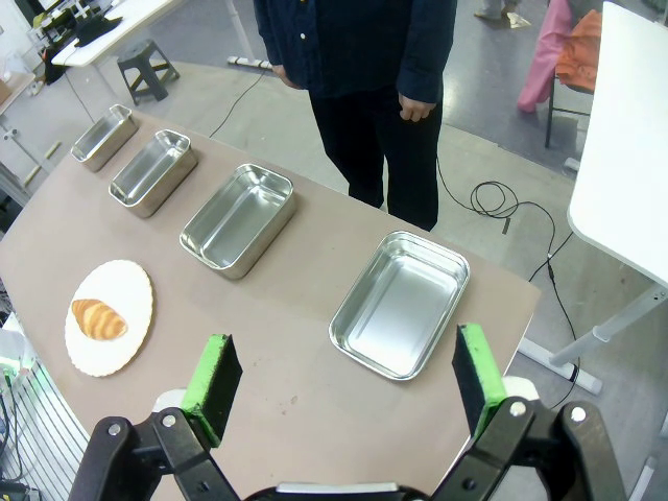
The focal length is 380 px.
Depth to the spot at <491, 180>, please. No need to be exact.
Answer:
1.7m.
Does the spot at <306, 263> sit beyond the 0.39m mark from the camera? (Y/N)
Answer:
Y.
Of the spot at <514, 51> and the spot at <92, 46>, which lies nearer to the camera?
Answer:
The spot at <92, 46>.
From this vantage point, how far off is the spot at <565, 332>? No need to be exact.
Answer:
1.3m.
How distant is the spot at <306, 263> from the spot at <92, 46>? No need to be exact.
Answer:
1.8m.
From the camera, how far is the spot at <368, 429>? No need to be exact.
Answer:
0.4m.
